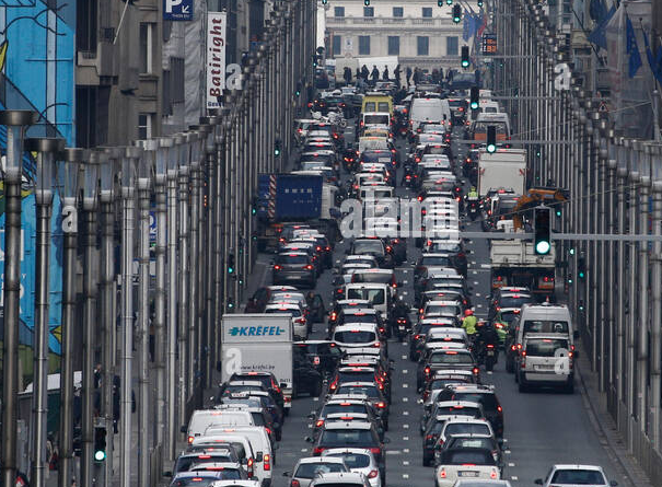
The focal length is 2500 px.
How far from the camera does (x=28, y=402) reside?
74.3 m

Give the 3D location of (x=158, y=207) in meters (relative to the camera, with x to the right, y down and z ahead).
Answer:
(-4.74, -0.99, 68.80)

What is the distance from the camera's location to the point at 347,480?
50.6 meters

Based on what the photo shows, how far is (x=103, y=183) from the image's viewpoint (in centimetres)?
5132

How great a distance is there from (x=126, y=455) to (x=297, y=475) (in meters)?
4.09

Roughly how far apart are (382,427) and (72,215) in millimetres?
25835

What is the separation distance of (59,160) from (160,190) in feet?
81.5

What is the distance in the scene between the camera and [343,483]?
50461 millimetres

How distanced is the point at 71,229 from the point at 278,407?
28.9 m

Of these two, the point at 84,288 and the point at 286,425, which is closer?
the point at 84,288

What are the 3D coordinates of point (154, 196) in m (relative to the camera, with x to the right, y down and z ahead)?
(-4.74, -1.27, 67.61)

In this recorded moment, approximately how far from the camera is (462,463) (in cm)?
5920

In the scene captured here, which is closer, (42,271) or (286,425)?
(42,271)

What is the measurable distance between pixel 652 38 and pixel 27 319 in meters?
21.5

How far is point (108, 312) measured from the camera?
5489 centimetres

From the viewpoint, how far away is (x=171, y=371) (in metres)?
71.9

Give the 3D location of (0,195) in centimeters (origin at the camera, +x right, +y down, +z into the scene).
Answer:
(-1046, -152, 7965)

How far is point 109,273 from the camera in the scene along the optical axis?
181 feet

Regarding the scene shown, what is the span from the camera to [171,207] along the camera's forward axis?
73.8 metres

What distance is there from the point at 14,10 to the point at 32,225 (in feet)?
22.6
